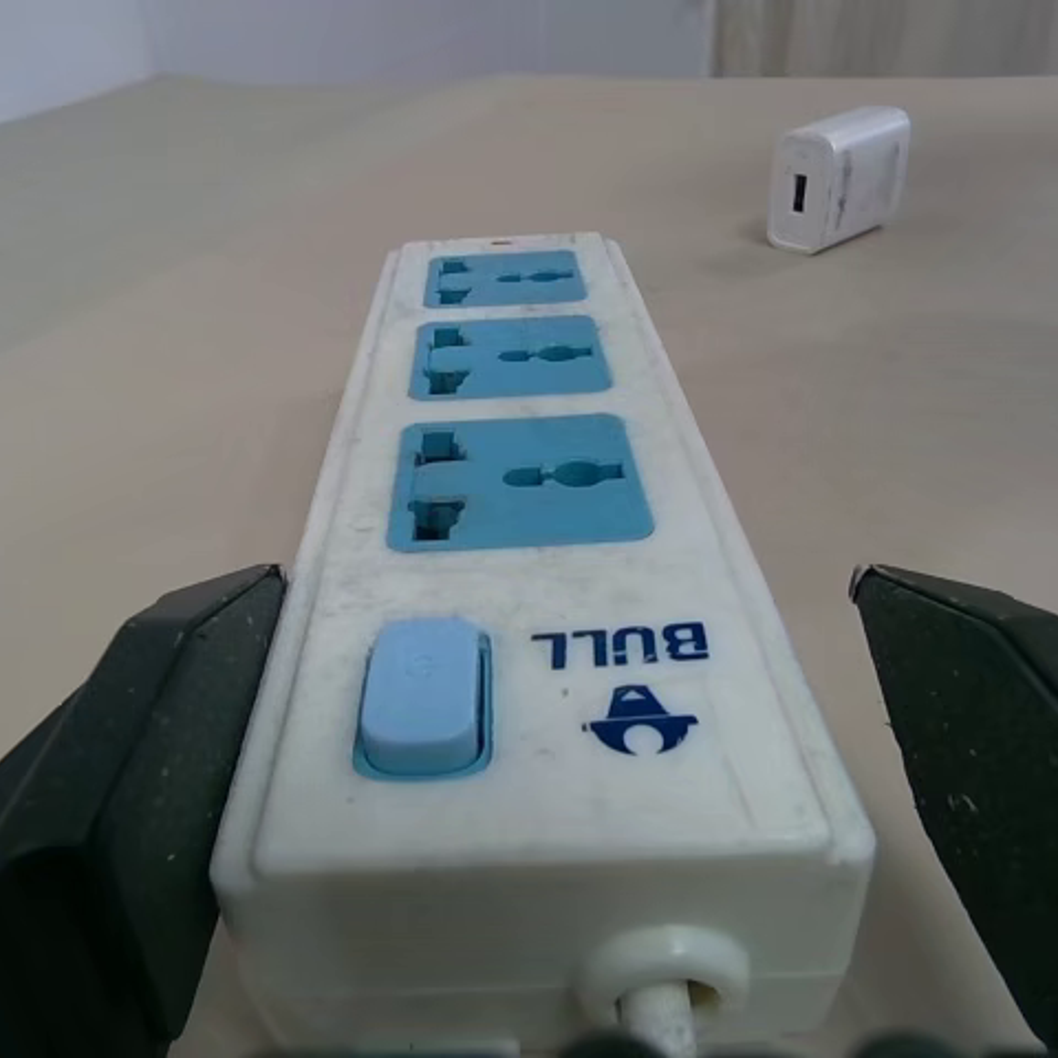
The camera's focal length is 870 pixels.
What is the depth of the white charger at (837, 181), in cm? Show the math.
True size: about 4.3 cm
Edge pixels: (829, 248), (846, 112)
Apparent size = sqrt((846 - 829)^2 + (248 - 112)^2) = 137 px
Depth = focal length * true size / apparent size = 870 * 4.3 / 137 = 27.3 cm
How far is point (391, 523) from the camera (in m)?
0.11
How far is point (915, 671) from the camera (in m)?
0.09
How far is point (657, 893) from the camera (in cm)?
6.8
